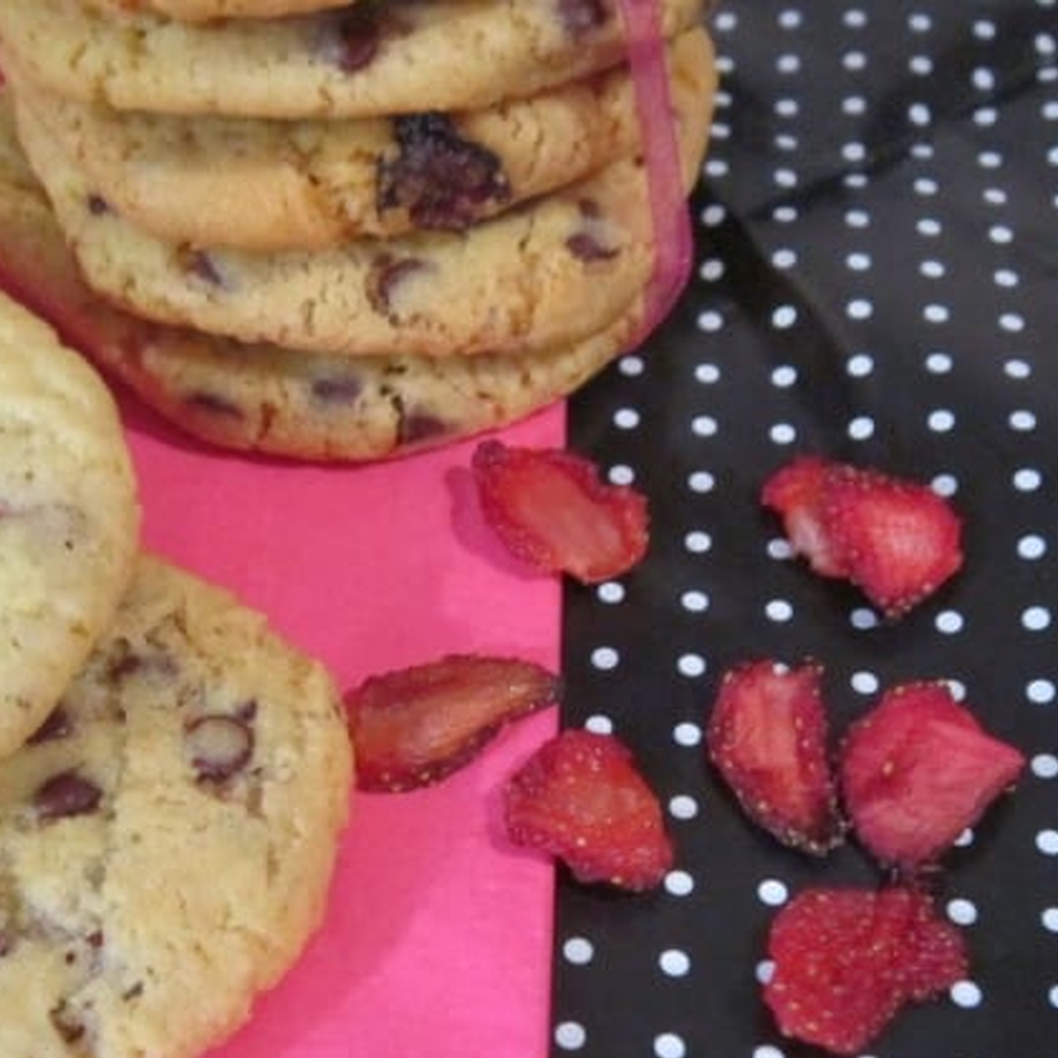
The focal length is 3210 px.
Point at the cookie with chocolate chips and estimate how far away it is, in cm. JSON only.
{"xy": [251, 372], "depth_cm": 33.4}
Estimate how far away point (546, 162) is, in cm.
31.7
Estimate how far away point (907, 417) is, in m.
0.348
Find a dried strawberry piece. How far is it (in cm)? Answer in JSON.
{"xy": [438, 715], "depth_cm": 31.3}
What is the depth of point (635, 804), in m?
0.308
